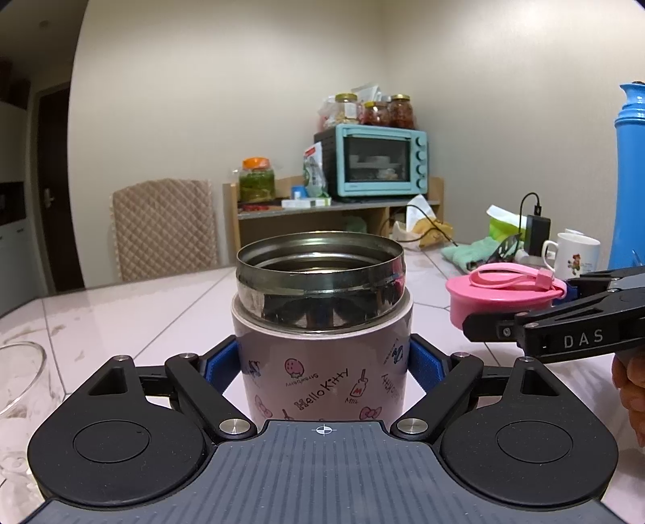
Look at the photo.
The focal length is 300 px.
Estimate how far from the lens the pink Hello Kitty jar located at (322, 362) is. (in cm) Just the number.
9.8
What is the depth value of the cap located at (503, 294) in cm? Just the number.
17.3
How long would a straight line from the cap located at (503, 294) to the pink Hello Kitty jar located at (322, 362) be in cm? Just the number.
14.2
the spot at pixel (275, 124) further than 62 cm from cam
yes
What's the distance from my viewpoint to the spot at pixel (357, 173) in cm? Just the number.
115.7
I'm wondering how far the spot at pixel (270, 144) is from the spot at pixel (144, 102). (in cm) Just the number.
60.6
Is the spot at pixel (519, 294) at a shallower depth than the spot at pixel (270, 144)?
yes
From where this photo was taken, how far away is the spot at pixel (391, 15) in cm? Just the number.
116.0
